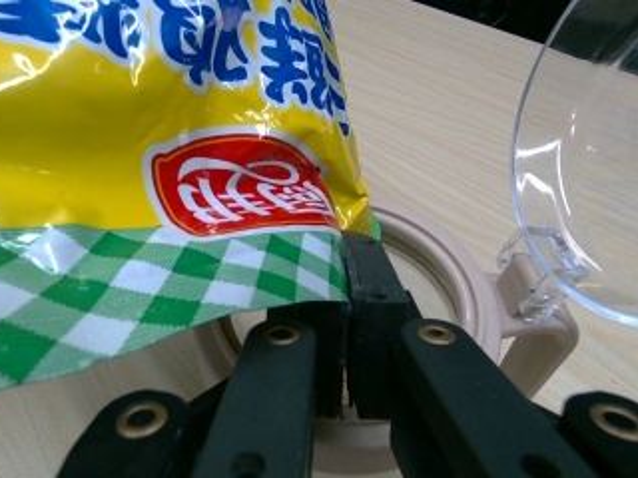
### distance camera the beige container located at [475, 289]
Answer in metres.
0.118 m

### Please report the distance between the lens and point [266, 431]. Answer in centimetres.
5.2 cm

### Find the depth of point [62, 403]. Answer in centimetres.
17.8 cm

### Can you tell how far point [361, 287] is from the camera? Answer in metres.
0.080 m

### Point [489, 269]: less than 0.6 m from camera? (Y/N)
Y

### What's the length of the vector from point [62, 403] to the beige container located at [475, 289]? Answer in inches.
6.8 in

